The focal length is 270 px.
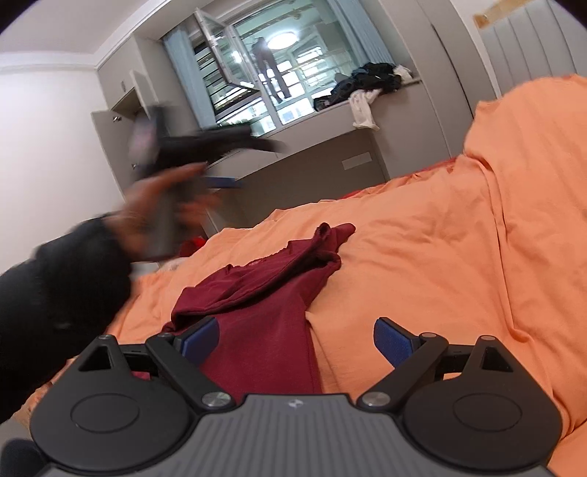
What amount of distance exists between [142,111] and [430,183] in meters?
2.766

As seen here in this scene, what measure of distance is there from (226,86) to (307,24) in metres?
1.089

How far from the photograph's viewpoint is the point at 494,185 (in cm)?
35.7

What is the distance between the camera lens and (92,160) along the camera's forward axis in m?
1.619

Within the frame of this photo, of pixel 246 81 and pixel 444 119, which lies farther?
pixel 246 81

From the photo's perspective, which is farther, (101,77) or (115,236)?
(101,77)

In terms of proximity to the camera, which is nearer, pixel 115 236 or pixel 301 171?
pixel 115 236

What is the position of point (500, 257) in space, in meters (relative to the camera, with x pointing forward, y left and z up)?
(0.278, -0.261, -0.001)

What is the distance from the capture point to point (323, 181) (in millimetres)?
2348

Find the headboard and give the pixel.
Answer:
(528, 48)

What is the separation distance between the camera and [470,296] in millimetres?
263

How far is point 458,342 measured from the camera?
20.7cm

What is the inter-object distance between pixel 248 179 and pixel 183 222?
7.547ft

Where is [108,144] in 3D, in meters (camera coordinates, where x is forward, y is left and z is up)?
(1.777, 1.622, 0.956)

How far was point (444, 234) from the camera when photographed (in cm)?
36.2

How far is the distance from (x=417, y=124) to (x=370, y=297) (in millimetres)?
1707

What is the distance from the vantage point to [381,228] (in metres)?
0.444

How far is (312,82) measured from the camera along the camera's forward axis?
245.6 cm
